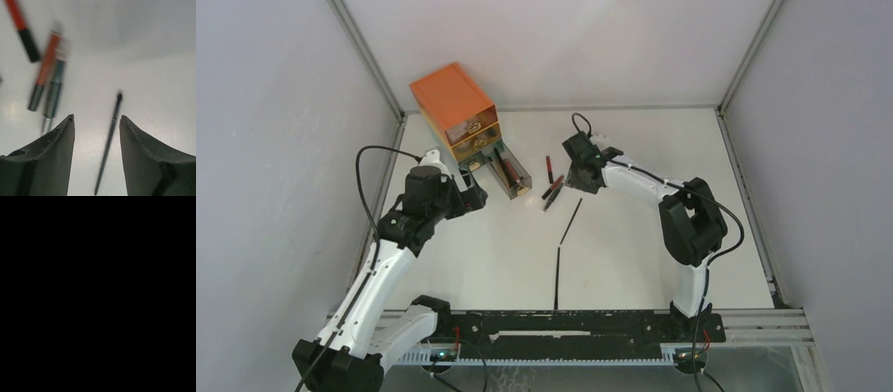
The gap between the jaw tips and the dark pencil at pixel column 55, row 92 is about 8.0 centimetres.
To line up with the red-and-black pencil at pixel column 43, row 71, the gripper must shift left.
From the fingertips, the distance to the red pencil at pixel column 22, row 30 comes to 13.1 centimetres.
The along-axis distance from the fingertips to the red-and-black pencil at pixel column 43, row 71 works out to 7.2 centimetres.
